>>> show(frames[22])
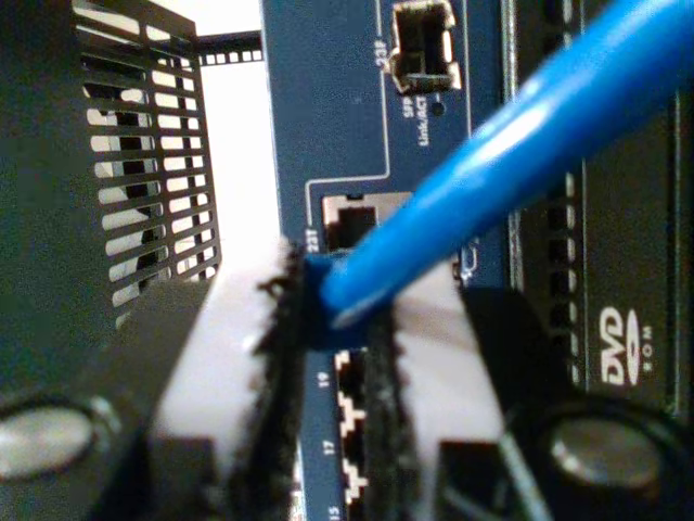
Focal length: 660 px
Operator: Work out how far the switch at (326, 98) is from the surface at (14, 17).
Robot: About 0.249 meters
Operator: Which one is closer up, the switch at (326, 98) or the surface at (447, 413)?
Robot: The surface at (447, 413)
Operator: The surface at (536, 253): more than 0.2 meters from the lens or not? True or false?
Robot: False
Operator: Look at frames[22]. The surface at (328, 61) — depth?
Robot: About 0.127 meters
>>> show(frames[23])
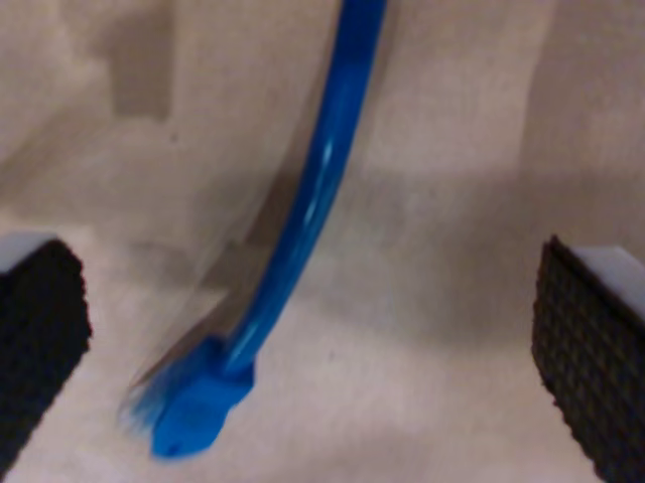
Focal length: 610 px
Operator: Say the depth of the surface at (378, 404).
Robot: About 0.194 meters
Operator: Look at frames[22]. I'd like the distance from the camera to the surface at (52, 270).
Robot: About 0.330 meters
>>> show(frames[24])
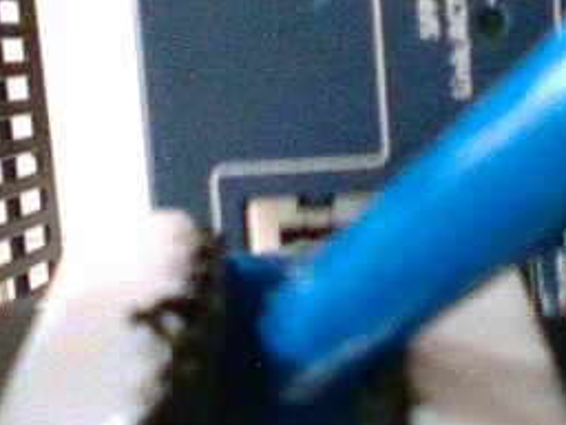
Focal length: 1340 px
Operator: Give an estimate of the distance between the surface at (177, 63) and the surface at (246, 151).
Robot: About 0.010 meters
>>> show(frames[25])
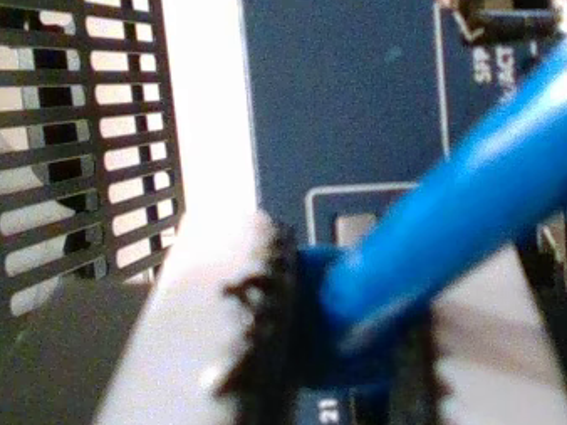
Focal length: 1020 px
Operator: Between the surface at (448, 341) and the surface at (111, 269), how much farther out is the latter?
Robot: About 0.391 meters
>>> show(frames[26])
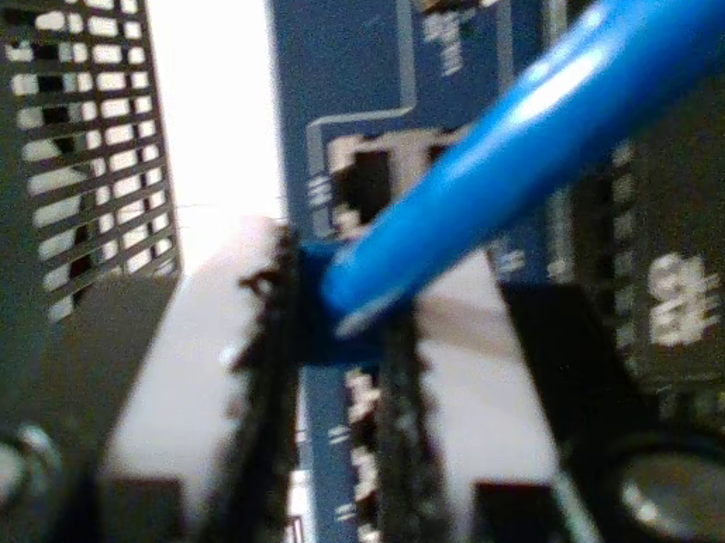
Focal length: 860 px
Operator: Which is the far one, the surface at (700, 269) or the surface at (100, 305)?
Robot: The surface at (700, 269)
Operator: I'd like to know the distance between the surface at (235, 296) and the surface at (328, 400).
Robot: About 0.073 meters
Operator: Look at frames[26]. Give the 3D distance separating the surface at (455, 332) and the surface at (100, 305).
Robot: About 0.035 meters
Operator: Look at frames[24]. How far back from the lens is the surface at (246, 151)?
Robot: About 0.127 meters
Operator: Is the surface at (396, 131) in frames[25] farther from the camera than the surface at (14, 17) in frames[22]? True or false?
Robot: False
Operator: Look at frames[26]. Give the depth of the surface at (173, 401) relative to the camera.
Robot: About 0.071 meters
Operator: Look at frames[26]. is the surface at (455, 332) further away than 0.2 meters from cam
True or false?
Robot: False
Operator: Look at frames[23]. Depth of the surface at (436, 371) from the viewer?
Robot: About 0.185 meters
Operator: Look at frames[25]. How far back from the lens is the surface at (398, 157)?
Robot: About 0.117 meters
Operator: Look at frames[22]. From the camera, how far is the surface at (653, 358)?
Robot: About 0.123 meters
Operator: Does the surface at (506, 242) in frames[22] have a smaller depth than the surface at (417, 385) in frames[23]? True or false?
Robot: True
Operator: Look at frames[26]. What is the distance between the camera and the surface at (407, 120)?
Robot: About 0.144 meters
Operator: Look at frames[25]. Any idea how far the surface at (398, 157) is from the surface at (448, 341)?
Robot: About 0.040 meters
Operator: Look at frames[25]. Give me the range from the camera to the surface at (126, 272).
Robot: About 0.498 meters
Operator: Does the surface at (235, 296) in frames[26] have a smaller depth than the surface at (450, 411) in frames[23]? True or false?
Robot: True
